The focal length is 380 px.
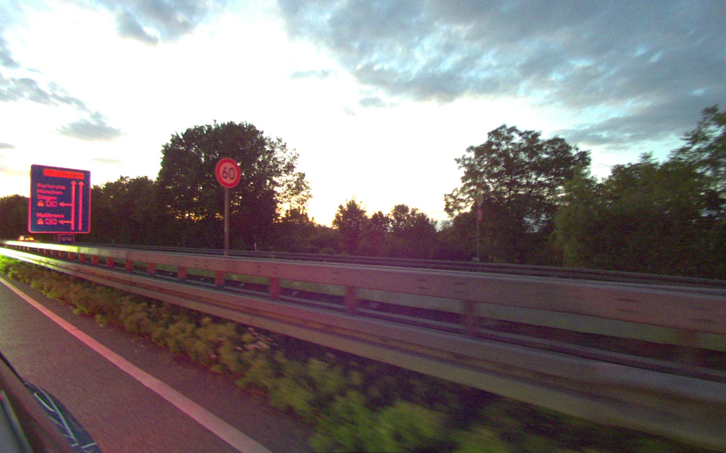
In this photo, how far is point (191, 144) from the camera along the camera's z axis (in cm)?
3493

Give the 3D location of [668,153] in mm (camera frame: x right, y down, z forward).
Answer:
(13364, -3003, 16217)

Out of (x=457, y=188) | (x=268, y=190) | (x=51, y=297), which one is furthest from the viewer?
(x=457, y=188)

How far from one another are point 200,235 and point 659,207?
36.0m

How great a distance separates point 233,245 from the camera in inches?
1315

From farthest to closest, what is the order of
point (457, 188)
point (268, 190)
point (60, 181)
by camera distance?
1. point (457, 188)
2. point (268, 190)
3. point (60, 181)

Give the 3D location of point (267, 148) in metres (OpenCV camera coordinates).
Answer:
(-8.40, -6.99, 35.19)

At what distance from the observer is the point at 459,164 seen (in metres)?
32.6

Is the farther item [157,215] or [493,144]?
[157,215]

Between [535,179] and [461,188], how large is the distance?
6471 millimetres

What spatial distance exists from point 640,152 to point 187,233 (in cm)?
3672

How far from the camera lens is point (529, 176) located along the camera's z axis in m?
32.1

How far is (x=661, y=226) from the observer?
48.0 feet

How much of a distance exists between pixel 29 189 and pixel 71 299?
581 inches

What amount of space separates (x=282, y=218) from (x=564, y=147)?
80.7ft

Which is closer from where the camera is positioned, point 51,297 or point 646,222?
point 51,297

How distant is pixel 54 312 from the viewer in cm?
733

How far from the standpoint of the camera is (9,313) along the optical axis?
23.7 feet

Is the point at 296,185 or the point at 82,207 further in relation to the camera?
the point at 296,185

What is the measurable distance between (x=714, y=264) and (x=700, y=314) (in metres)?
7.02

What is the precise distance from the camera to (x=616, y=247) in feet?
53.8

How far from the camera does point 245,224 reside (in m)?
32.5

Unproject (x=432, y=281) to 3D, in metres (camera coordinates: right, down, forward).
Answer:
(3.04, 2.21, 15.27)
